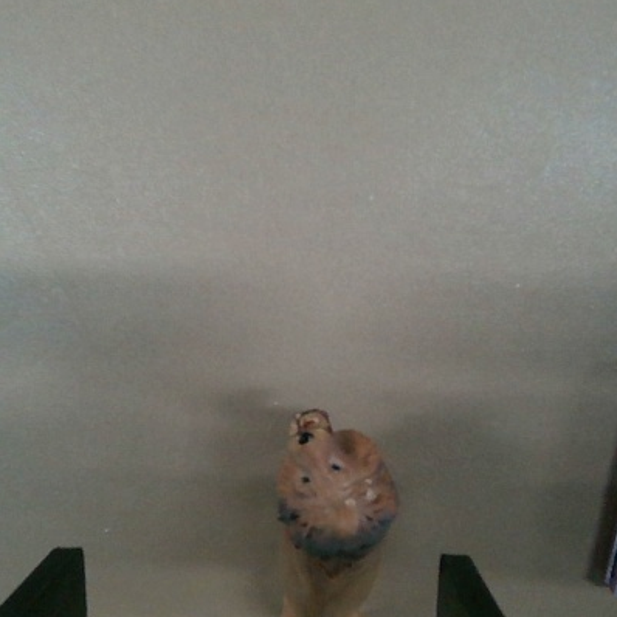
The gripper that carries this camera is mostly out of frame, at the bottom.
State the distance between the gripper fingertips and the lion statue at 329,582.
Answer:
It measures 0.8 inches.
